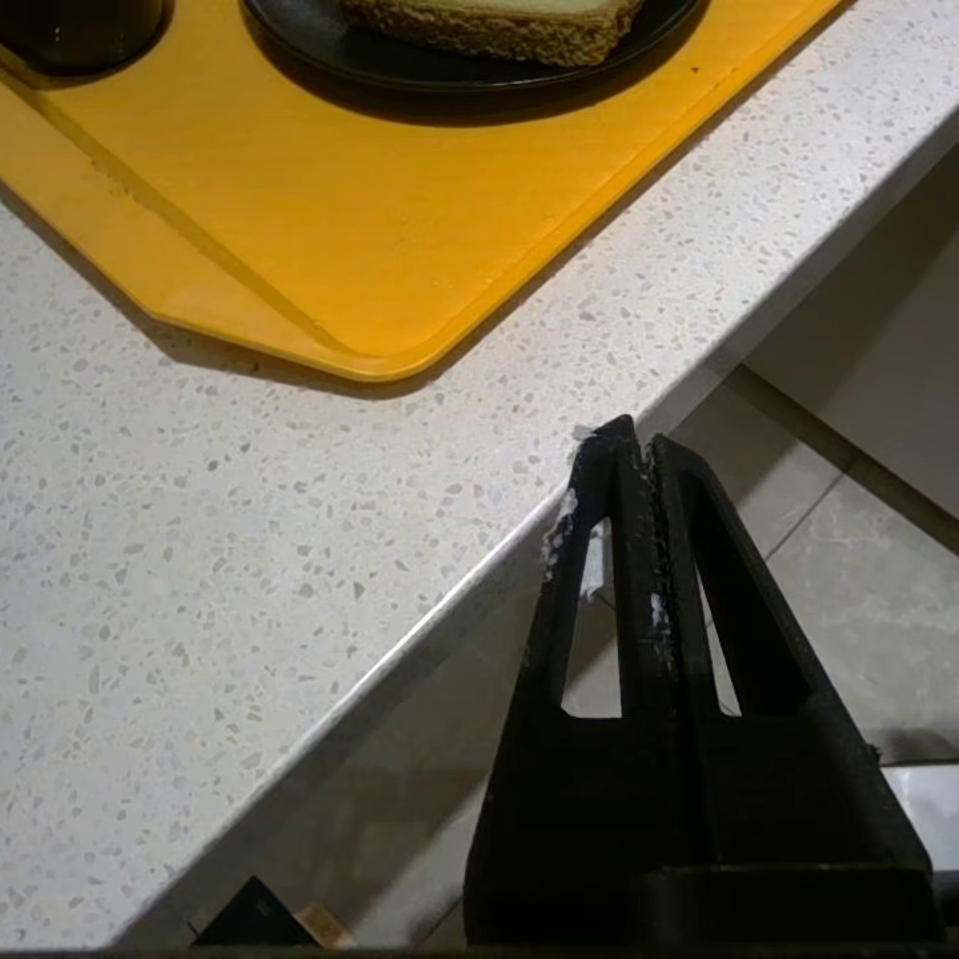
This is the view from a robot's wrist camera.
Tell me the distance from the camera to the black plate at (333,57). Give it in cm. About 32.0 cm.
